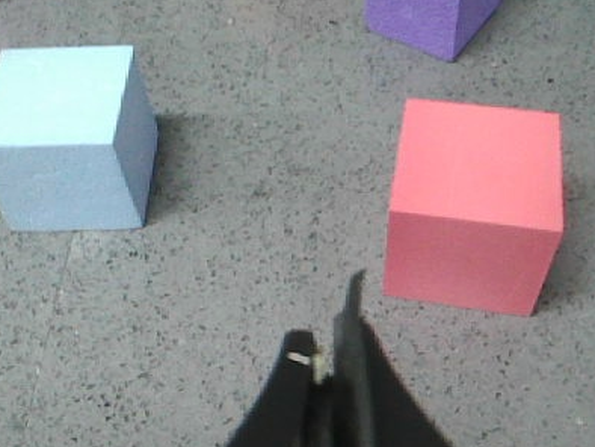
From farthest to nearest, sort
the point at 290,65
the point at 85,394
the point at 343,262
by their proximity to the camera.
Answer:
the point at 290,65, the point at 343,262, the point at 85,394

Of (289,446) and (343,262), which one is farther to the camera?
(343,262)

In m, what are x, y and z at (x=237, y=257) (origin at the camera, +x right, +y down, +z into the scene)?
(-0.026, 0.015, 0.331)

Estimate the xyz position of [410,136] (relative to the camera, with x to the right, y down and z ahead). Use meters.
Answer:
(0.044, -0.034, 0.288)

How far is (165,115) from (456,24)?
0.16 metres

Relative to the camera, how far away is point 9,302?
323 millimetres

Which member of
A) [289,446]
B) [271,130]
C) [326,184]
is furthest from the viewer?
[271,130]

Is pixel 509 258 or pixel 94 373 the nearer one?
pixel 509 258

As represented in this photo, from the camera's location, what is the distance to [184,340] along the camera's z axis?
0.31m

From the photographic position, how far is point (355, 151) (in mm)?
365

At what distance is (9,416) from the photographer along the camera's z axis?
292 millimetres

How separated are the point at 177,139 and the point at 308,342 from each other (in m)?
0.28

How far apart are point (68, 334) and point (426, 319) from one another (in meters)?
0.15

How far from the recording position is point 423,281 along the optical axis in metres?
0.30

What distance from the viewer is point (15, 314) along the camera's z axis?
1.047ft

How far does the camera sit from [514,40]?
41.0 centimetres

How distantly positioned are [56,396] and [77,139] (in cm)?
10.0

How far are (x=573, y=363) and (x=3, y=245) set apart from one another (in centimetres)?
24.9

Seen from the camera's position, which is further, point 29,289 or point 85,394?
point 29,289

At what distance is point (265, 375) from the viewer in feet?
0.97

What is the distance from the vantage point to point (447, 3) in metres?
0.37

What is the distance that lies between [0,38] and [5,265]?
0.16 m

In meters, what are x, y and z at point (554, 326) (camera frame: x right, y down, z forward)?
(0.104, 0.042, 0.302)
